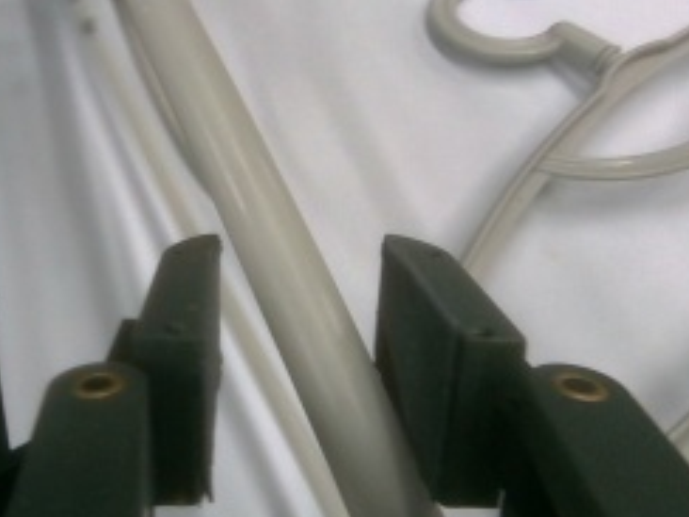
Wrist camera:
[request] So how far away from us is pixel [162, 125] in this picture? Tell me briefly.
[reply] Seen from the camera, pixel [162, 125] lies at a depth of 24.5 centimetres.
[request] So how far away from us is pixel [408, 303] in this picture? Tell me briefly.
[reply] Seen from the camera, pixel [408, 303] lies at a depth of 9.4 centimetres.
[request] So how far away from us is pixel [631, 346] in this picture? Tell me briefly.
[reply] Seen from the camera, pixel [631, 346] lies at a depth of 21.8 centimetres.
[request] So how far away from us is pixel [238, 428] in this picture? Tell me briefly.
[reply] Seen from the camera, pixel [238, 428] lies at a depth of 19.3 centimetres.
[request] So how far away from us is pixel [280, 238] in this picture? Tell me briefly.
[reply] Seen from the camera, pixel [280, 238] lies at a depth of 10.3 centimetres.
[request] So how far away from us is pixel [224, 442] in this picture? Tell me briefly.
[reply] Seen from the camera, pixel [224, 442] lies at a depth of 19.1 centimetres.
